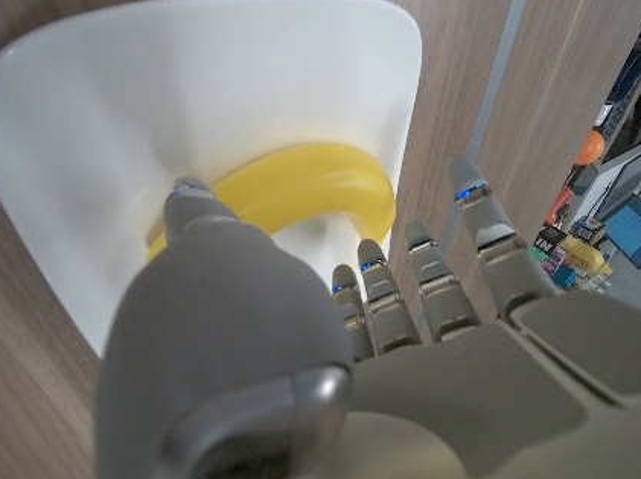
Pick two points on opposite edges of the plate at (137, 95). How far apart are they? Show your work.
Actual size ≈ 20.3 cm
Edge pixels: (6, 212), (417, 79)
Size in the image = √((417 − 6)² + (212 − 79)²) = 432 px
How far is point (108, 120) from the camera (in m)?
0.126
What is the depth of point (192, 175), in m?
0.161
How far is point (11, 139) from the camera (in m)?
0.110
